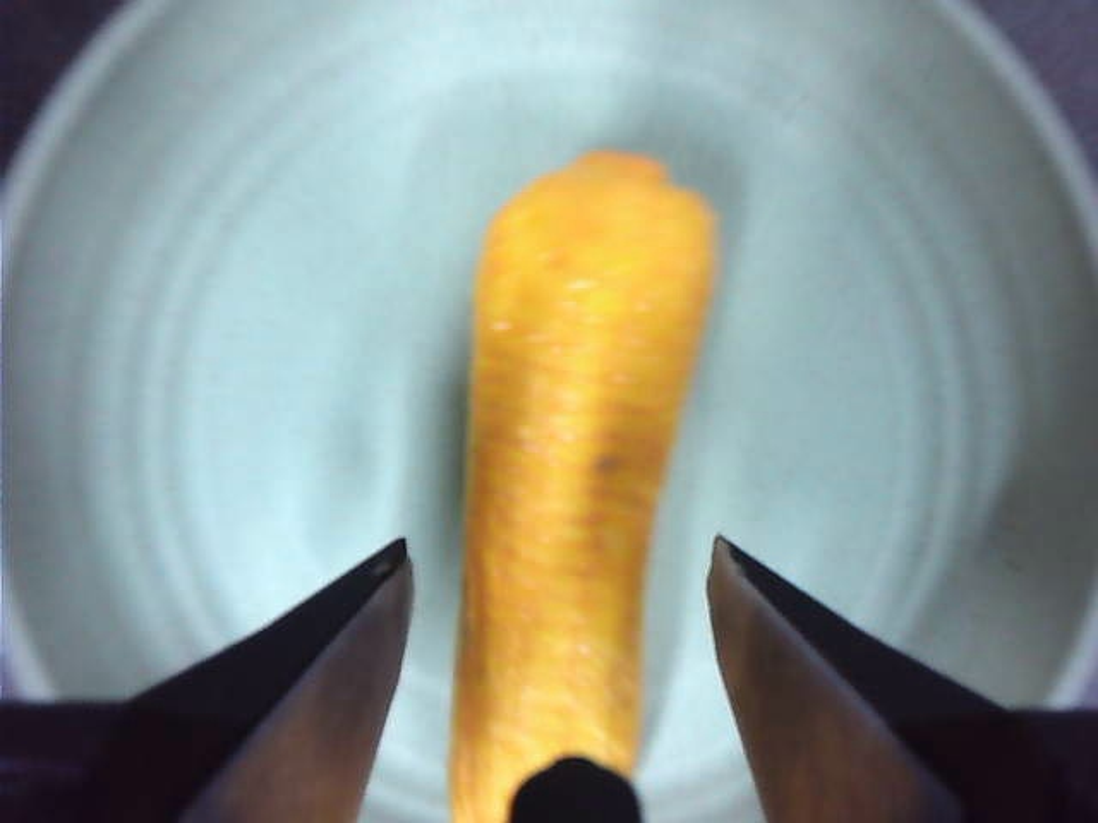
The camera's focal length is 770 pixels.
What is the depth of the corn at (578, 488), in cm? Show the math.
Physical size ≈ 3.1 cm
Edges: (467, 483), (659, 493)
Size in pixels = √((659 - 467)² + (493 - 483)²) = 192 px
Depth = focal length · physical size / size in pixels = 770 · 3.1 / 192 = 12.4 cm
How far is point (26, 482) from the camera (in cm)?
13.8
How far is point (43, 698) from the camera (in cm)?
13.6
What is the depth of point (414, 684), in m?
0.157
